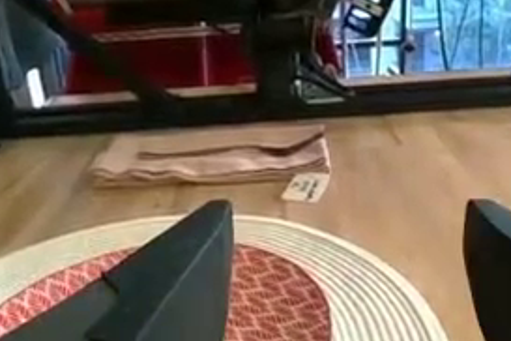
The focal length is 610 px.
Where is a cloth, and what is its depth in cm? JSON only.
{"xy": [268, 152], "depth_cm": 64.9}
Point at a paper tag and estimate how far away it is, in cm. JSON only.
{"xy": [309, 182], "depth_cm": 58.0}
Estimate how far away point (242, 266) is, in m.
0.43
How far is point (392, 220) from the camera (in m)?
0.50
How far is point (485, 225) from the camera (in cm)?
9.6
